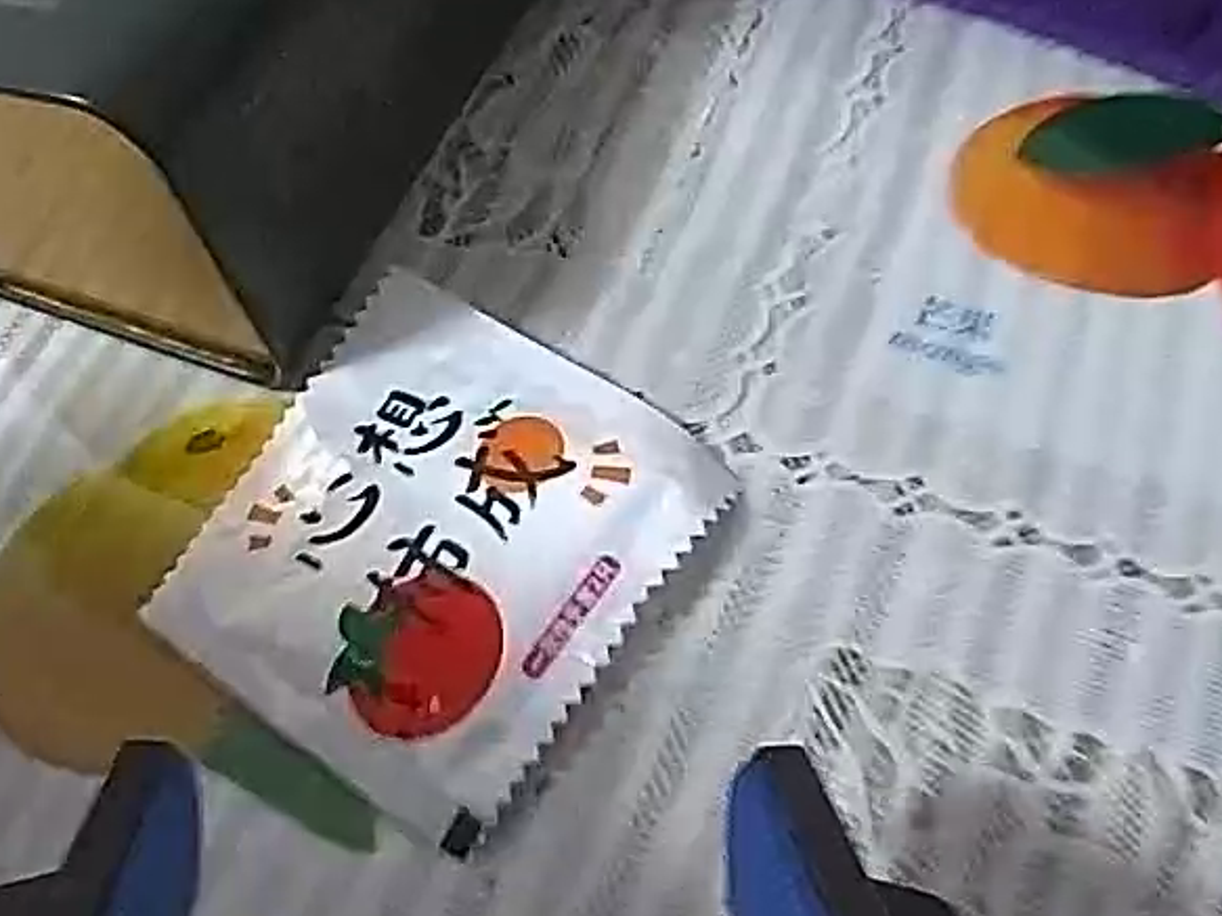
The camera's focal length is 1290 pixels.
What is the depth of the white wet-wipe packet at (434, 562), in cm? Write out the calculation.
Physical span ≈ 6.9 cm
Opposite edges: (290, 760), (583, 361)
Apparent span = √((583 - 290)² + (760 - 361)²) = 495 px
Distance from the camera = focal length · physical span / apparent span = 1290 · 6.9 / 495 = 18.0 cm
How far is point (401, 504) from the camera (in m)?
0.18
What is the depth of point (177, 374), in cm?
20.4
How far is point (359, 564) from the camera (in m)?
0.17
